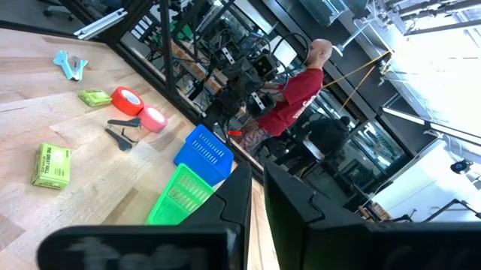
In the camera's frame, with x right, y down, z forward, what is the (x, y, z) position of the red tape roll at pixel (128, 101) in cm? (-21.6, -6.3, 47.4)
